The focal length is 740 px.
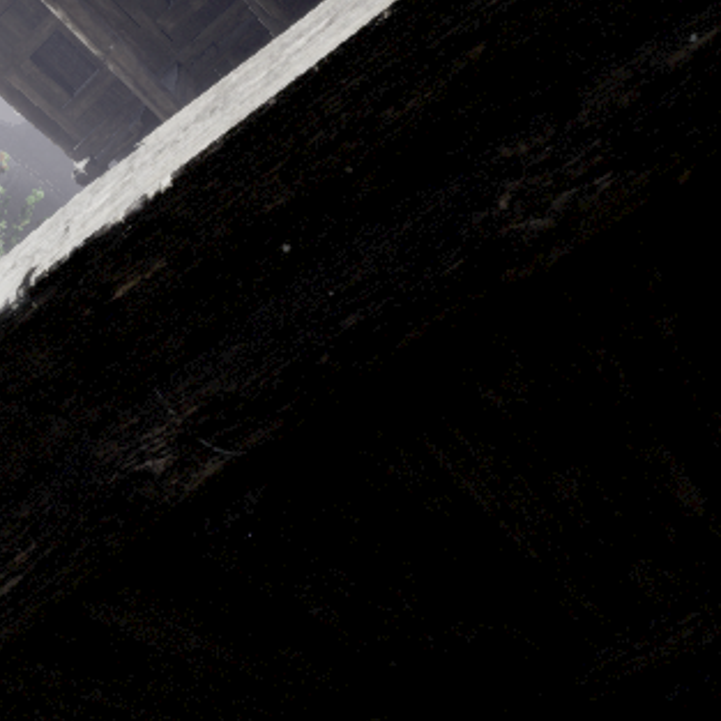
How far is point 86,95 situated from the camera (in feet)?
43.7

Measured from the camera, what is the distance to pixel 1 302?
5.34 feet

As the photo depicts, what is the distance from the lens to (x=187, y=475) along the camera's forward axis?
1958mm

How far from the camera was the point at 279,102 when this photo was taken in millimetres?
1456

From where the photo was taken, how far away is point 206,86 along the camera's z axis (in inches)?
716

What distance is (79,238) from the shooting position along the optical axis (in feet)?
5.24

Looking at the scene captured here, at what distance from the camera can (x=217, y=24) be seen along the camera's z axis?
12830 mm

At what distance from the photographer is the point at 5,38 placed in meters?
12.6

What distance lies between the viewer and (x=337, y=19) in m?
1.53
